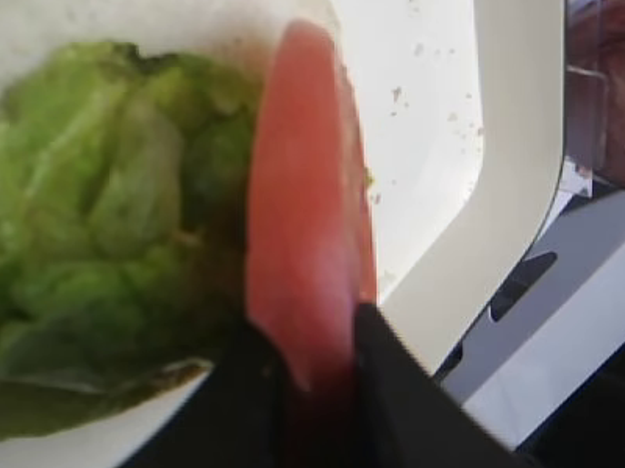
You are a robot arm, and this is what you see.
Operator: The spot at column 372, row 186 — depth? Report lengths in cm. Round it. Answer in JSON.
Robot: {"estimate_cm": 21}
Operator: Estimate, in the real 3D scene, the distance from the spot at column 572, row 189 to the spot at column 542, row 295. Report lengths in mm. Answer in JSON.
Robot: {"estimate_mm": 186}
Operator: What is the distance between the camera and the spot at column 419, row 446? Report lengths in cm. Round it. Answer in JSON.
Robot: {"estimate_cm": 8}
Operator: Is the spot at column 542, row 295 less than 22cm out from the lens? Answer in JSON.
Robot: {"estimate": false}
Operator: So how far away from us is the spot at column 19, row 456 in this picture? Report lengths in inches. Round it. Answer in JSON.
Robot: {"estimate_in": 6}
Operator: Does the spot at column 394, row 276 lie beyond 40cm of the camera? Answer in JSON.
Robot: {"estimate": false}
